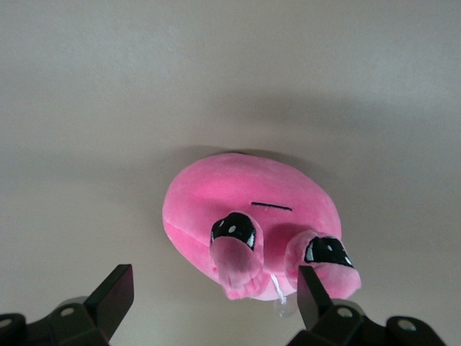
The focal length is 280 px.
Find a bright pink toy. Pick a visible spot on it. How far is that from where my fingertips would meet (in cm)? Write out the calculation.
Where the fingertips would meet: pixel (215, 281), depth ~ 16.4 cm
Bright pink toy: pixel (245, 216), depth ~ 21.7 cm
Ahead = object depth - fingertip depth = 21.7 - 16.4 = 5.3 cm
Right of the fingertips ~ 2.1 cm
Down from the fingertips ~ -3.1 cm
Straight-line distance = sqrt(ahead**2 + right**2 + down**2) = sqrt(5.3**2 + 2.1**2 + (-3.1)**2) = 6.5 cm
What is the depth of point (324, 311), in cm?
11.1
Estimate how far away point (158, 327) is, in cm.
43.8
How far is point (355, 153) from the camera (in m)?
0.35
